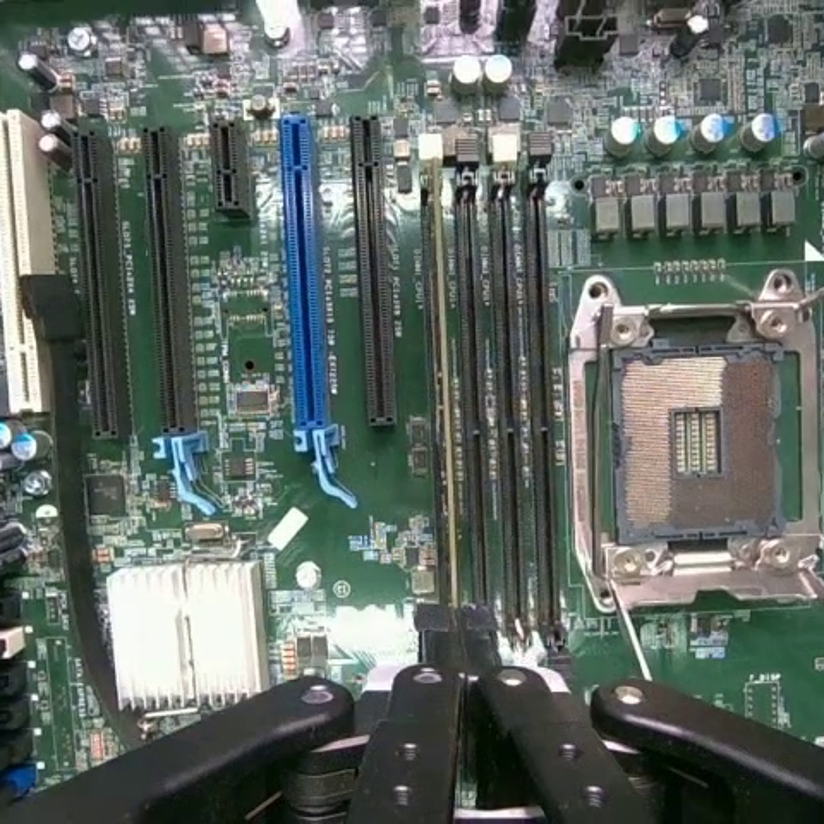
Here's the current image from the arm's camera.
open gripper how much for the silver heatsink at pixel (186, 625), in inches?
1.8 in.

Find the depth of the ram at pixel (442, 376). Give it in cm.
20.6 cm.

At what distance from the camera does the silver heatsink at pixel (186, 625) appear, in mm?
202 mm.

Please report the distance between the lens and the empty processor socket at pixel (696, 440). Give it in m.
0.206 m.

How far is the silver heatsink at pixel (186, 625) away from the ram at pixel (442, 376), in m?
0.107 m.

